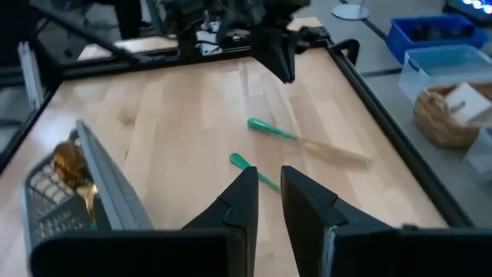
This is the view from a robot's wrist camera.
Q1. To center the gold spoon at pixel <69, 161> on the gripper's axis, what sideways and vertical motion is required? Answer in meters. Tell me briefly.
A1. Go 0.176 meters left and 0.048 meters down.

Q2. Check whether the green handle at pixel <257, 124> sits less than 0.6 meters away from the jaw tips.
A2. Yep

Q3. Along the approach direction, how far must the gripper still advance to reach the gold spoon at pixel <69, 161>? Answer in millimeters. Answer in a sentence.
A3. The forward distance from the fingertips along the approach axis to the gold spoon at pixel <69, 161> is 116 millimeters.

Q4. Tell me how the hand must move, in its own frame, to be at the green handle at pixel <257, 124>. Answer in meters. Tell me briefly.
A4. Shift 0.013 meters right, 0.093 meters down and 0.373 meters forward.

